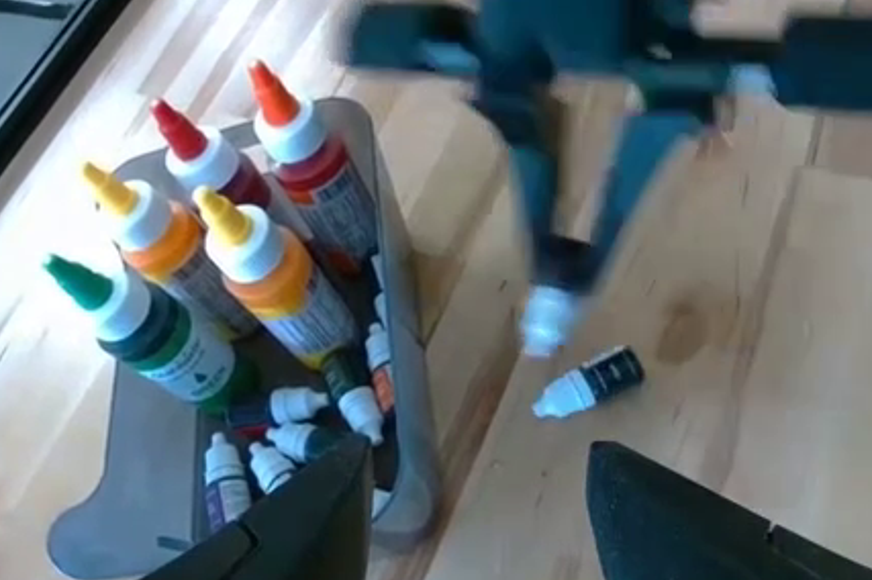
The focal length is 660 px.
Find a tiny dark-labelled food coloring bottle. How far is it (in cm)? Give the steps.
Pixel: (611, 374)
Endpoints: (533, 411), (638, 360)
Span in pixels = sqrt((638 - 533)^2 + (411 - 360)^2) = 117 px
True span ≈ 5.0 cm
Distance = focal length * true span / span in pixels = 660 * 5.0 / 117 = 28.2 cm
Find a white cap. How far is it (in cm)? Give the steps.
Pixel: (360, 411)
Endpoints: (351, 390), (377, 443)
Span in pixels = sqrt((377 - 351)^2 + (443 - 390)^2) = 59 px
True span ≈ 2.7 cm
Distance = focal length * true span / span in pixels = 660 * 2.7 / 59 = 30.2 cm
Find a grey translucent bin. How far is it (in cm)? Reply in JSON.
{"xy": [137, 515], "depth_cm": 27.6}
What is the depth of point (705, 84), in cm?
21.3
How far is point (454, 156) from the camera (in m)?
0.37
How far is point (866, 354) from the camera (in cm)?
26.9
